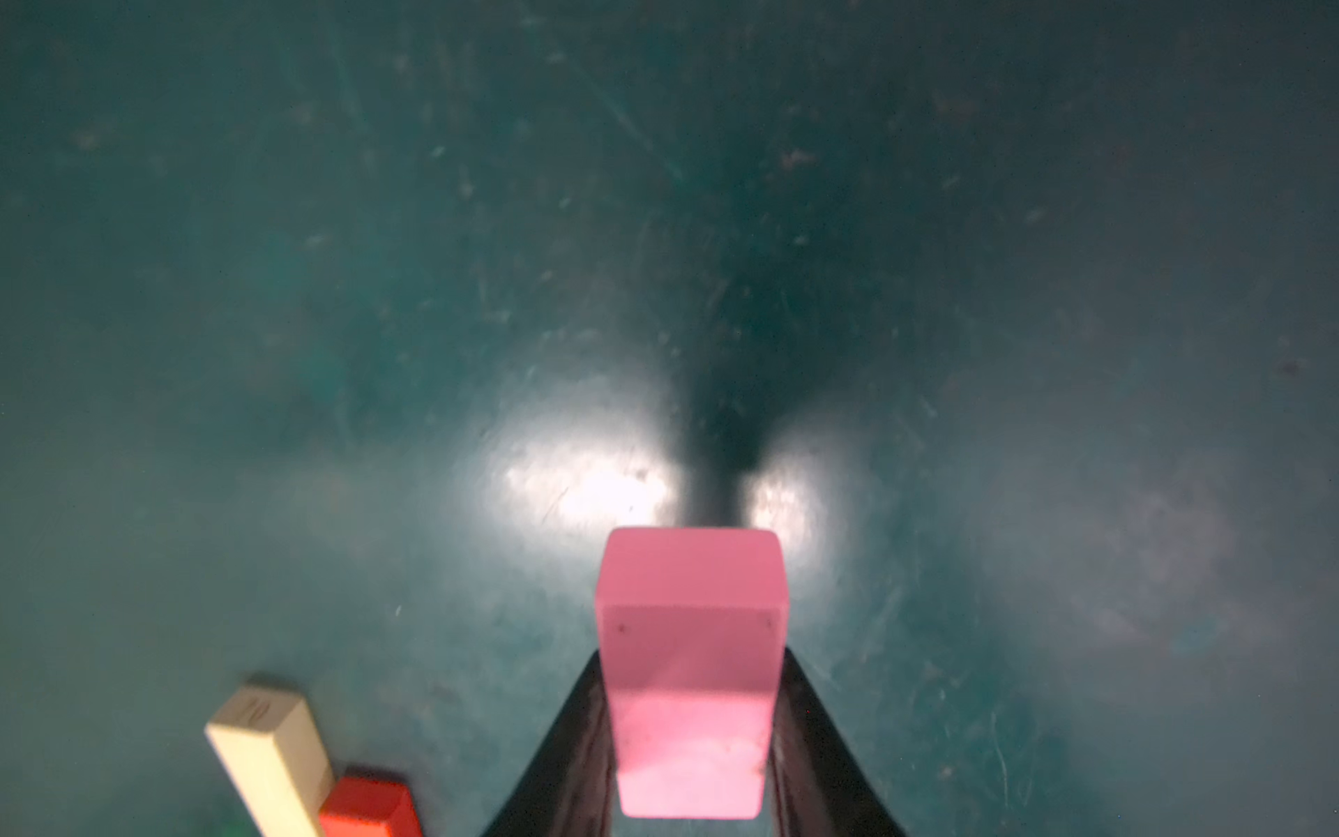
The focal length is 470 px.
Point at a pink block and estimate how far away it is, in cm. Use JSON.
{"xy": [690, 591], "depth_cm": 7.3}
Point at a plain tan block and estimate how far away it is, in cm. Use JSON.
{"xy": [262, 736], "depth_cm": 16.7}
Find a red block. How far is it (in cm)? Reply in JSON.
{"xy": [369, 809], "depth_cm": 19.1}
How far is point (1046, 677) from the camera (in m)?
0.14
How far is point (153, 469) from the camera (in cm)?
14.3
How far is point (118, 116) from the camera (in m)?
0.10
